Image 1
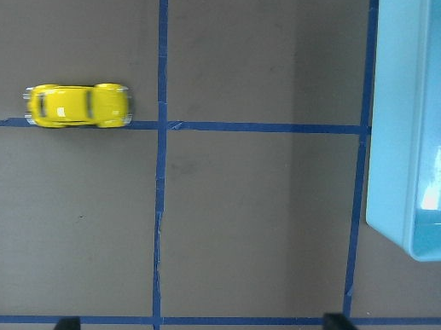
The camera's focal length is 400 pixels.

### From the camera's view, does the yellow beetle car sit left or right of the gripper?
left

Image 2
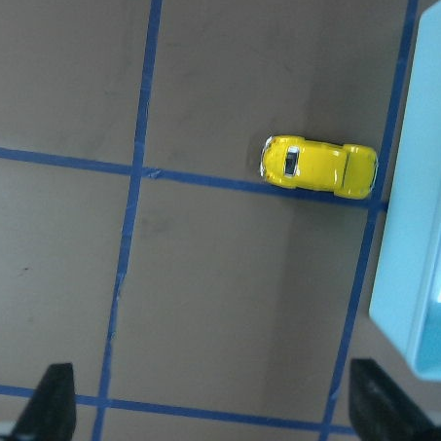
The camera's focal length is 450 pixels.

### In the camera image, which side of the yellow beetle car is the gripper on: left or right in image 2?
left

